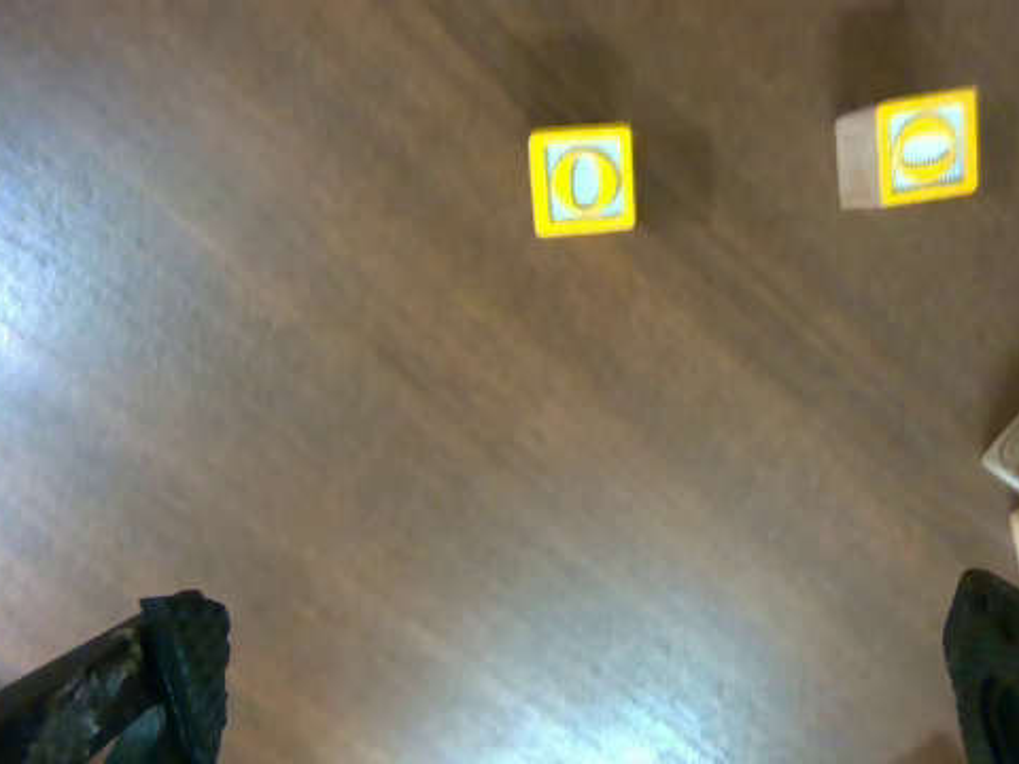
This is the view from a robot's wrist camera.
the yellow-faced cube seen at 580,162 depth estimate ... 20.6 cm
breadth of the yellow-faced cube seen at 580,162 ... 3.1 cm
